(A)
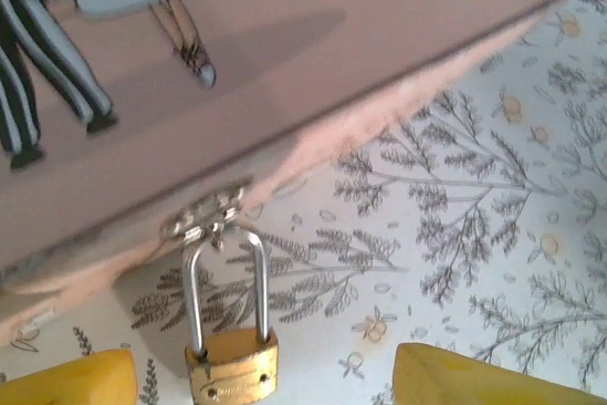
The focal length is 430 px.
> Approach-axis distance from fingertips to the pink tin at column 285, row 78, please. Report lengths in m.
0.026
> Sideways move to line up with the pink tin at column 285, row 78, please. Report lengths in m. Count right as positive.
0.004
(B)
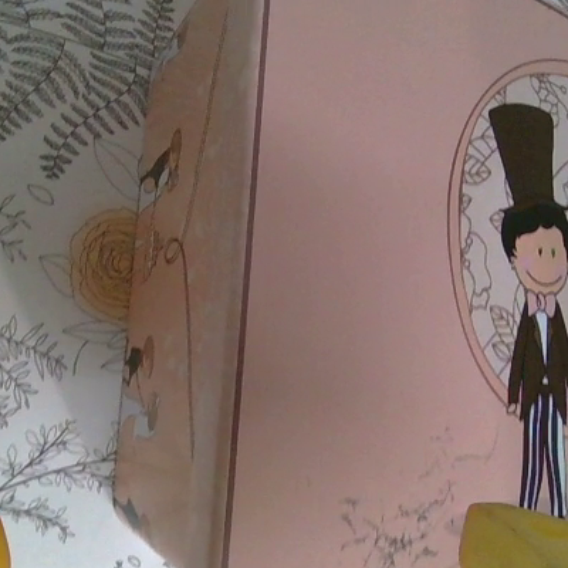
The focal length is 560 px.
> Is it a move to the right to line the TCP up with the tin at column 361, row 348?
Yes.
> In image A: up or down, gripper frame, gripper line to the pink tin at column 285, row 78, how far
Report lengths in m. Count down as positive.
-0.057
